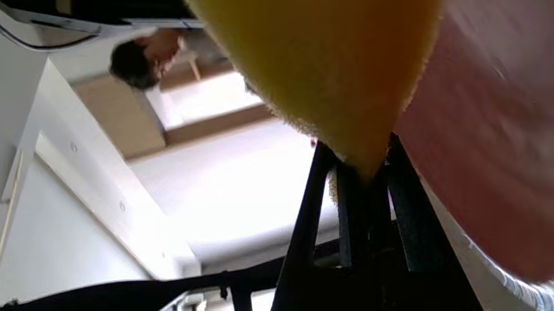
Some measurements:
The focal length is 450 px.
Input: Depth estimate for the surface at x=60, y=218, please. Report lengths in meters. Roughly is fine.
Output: Close to 3.14 m.
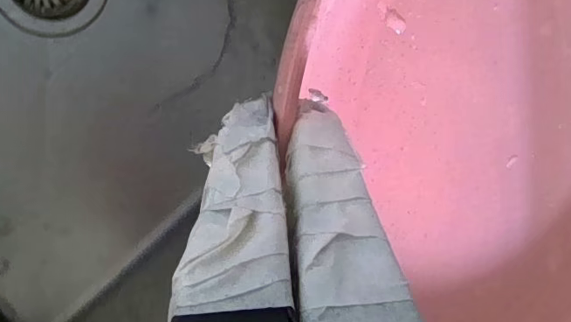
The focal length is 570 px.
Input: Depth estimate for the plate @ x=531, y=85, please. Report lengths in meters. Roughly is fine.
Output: Close to 0.20 m.
